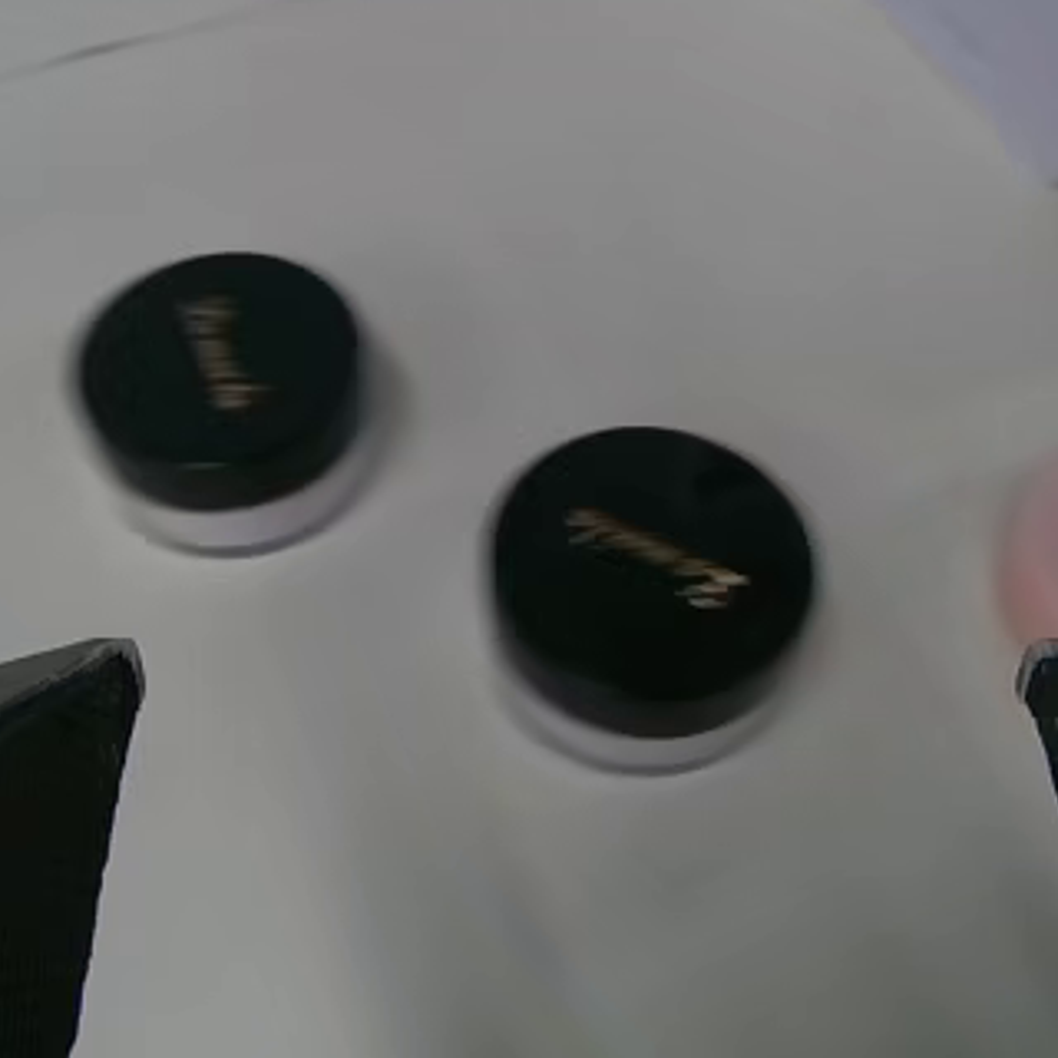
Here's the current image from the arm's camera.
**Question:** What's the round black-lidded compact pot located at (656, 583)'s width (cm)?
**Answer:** 4.8 cm

